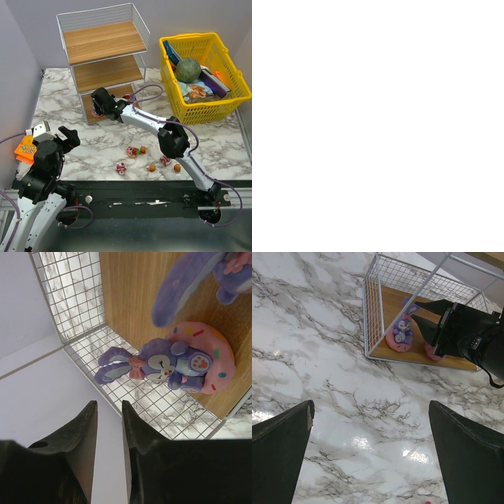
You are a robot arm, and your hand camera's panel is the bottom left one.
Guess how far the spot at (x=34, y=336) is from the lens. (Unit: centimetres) I'd estimate 55.7 cm.
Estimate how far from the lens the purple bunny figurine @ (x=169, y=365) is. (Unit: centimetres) Maybe 15.5 cm.
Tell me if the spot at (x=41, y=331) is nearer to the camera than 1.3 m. Yes
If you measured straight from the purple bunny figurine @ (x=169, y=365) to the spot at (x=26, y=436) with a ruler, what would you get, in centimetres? I'd say 43.4 cm.
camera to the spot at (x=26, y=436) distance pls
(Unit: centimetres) Its depth is about 46.6 cm.
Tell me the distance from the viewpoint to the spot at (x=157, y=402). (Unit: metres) 0.318 m from the camera.
